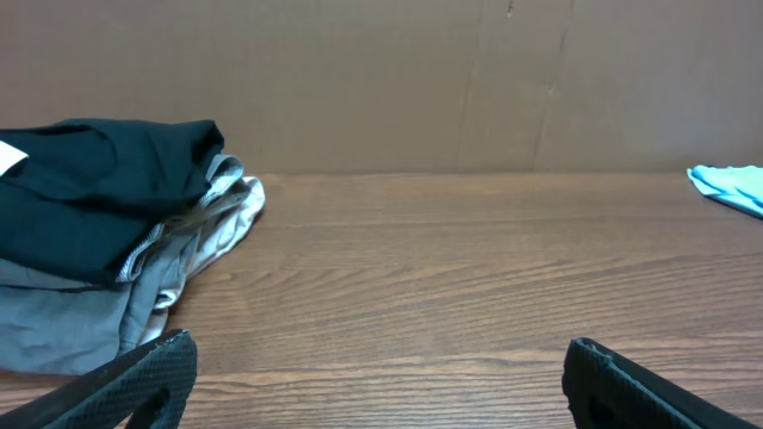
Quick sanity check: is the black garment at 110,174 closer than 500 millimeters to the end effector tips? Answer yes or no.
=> Yes
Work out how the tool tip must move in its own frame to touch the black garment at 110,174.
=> Left: 203 millimeters; down: 26 millimeters; forward: 199 millimeters
